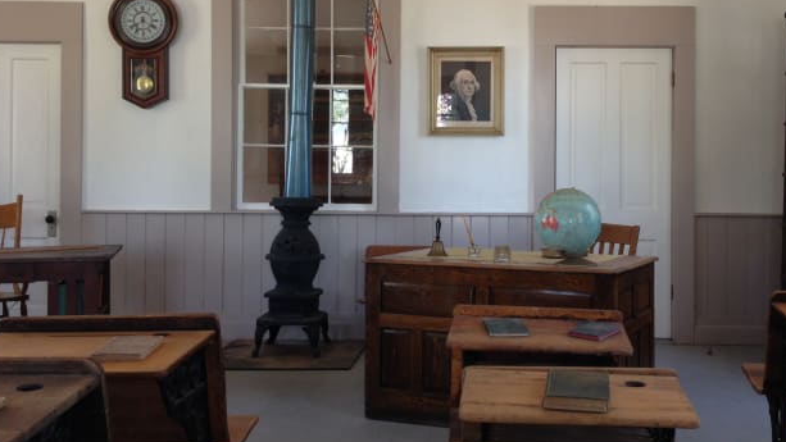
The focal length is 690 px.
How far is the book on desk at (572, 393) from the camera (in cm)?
195.0
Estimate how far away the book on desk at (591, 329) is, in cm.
266.4
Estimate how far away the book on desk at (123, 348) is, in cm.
212.6
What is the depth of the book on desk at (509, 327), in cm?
269.7
